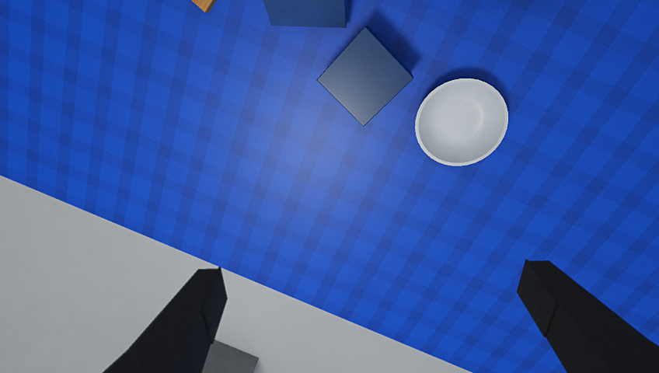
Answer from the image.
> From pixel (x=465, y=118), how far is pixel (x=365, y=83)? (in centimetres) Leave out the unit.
10.6
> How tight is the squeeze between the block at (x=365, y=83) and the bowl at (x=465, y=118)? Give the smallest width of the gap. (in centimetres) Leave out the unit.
2.2
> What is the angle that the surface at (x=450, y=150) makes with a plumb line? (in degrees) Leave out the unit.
44
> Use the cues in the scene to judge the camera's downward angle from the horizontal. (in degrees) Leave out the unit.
65
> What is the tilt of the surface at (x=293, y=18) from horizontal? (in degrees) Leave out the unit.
49
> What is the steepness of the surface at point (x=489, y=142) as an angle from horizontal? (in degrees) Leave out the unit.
57
